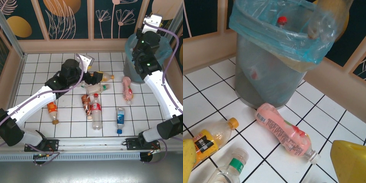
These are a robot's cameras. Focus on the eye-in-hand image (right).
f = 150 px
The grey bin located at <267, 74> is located 31.4 centimeters from the end effector's fingertips.
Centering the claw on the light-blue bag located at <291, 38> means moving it 5.7 centimeters to the right and 3.6 centimeters up.
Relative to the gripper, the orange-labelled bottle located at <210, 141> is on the left.
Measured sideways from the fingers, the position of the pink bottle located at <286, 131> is 6.5 centimeters to the right.
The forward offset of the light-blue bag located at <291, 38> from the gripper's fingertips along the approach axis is 24.0 centimeters.
